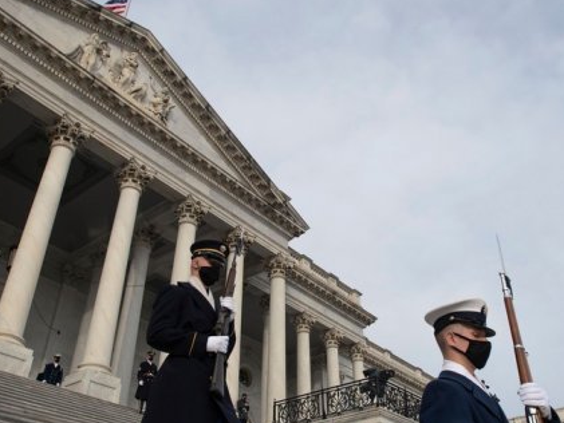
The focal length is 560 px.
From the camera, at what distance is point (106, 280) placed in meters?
17.8

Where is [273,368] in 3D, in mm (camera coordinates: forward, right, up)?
(22821, -299, -6489)

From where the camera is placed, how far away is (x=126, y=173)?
19969 mm

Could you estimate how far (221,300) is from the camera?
389cm

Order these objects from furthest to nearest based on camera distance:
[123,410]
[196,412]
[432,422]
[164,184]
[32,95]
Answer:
[164,184]
[32,95]
[123,410]
[196,412]
[432,422]

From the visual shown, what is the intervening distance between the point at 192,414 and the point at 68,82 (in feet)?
58.2

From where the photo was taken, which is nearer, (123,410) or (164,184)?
(123,410)

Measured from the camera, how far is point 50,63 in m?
18.5

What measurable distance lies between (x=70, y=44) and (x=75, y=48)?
25 cm

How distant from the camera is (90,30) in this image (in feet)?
69.2

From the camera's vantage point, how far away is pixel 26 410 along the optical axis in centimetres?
1046

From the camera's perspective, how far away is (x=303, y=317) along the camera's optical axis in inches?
1158

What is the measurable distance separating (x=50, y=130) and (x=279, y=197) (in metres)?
10.5

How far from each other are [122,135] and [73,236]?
7.64m

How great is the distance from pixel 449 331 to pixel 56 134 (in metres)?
17.6

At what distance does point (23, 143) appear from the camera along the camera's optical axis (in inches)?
850

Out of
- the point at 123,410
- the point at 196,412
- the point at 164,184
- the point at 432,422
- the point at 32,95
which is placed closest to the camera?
the point at 432,422

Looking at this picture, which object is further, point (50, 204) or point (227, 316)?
point (50, 204)

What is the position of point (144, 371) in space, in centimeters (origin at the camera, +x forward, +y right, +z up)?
(1646, -401, -470)

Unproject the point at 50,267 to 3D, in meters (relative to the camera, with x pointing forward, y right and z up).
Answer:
(25.76, -10.43, -2.54)

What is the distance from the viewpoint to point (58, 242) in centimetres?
2599

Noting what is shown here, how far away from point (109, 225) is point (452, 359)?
23579 millimetres

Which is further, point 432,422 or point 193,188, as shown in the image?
point 193,188
